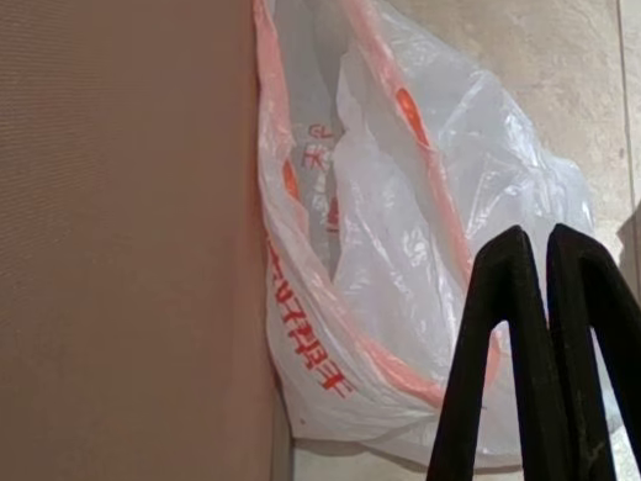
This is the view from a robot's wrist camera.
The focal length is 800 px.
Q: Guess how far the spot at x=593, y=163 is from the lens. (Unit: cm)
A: Depth: 74.5 cm.
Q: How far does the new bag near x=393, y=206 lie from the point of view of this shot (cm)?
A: 58.3 cm, roughly.
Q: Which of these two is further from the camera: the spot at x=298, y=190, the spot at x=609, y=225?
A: The spot at x=609, y=225 is deeper.
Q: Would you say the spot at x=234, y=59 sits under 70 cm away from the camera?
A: yes
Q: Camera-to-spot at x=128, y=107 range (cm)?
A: Its depth is about 36.1 cm.
